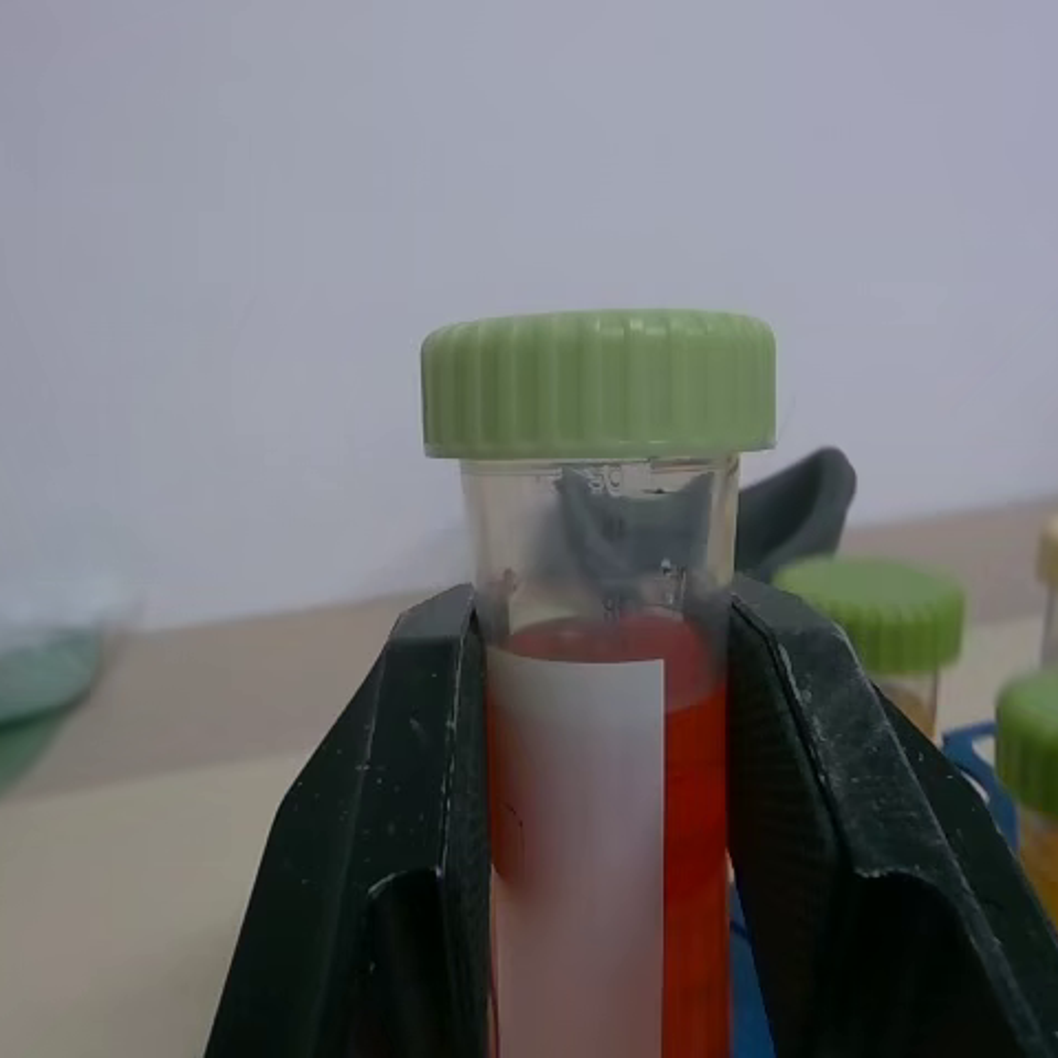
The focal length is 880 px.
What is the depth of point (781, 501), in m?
0.558
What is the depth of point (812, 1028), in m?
0.063
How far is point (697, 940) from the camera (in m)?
0.083
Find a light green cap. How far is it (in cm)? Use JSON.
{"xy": [649, 384], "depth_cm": 7.0}
